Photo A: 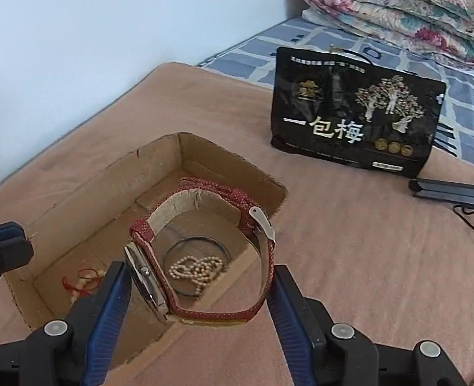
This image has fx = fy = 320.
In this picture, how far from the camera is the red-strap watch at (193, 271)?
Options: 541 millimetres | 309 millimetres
309 millimetres
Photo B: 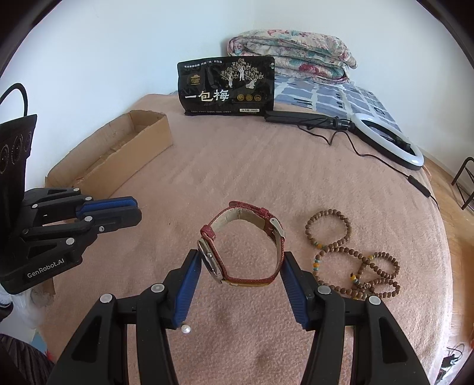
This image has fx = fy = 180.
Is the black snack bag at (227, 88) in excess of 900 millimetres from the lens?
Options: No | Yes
No
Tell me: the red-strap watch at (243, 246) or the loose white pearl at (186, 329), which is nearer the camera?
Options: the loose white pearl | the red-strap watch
the loose white pearl
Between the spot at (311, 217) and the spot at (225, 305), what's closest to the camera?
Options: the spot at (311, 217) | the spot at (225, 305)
the spot at (225, 305)
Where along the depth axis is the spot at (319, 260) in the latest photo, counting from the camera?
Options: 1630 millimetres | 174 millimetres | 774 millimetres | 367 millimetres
174 millimetres
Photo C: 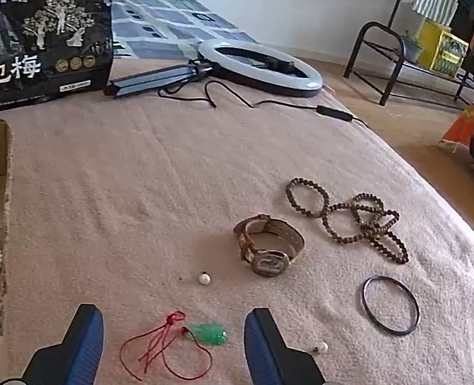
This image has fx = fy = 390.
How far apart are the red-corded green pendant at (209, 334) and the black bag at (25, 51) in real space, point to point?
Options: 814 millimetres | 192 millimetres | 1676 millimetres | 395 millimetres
395 millimetres
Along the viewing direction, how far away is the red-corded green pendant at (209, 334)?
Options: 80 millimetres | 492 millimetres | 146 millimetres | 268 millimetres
268 millimetres
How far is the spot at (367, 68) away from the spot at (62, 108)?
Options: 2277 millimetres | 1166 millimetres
2277 millimetres
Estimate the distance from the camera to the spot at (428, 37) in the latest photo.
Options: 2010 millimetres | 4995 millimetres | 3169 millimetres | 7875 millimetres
2010 millimetres
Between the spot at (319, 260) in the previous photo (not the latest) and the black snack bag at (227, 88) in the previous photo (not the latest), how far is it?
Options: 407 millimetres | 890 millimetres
407 millimetres
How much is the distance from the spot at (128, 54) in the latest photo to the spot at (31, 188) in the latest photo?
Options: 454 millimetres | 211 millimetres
454 millimetres
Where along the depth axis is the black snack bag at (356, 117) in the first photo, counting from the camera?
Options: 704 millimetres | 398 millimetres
398 millimetres
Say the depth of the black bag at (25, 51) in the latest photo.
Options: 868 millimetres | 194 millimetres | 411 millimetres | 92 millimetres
411 millimetres
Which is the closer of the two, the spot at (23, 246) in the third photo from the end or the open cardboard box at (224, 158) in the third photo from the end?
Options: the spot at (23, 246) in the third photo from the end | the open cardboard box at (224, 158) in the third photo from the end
the spot at (23, 246) in the third photo from the end
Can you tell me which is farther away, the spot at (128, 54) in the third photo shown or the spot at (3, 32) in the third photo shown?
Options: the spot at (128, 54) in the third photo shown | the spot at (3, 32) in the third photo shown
the spot at (128, 54) in the third photo shown
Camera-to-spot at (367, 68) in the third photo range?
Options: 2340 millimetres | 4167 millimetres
2340 millimetres
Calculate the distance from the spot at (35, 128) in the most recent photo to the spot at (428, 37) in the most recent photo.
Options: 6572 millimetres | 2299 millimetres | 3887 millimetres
2299 millimetres
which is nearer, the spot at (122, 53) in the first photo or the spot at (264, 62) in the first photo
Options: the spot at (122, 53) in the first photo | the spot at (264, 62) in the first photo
the spot at (122, 53) in the first photo
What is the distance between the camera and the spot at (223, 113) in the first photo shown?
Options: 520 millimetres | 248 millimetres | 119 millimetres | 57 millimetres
520 millimetres
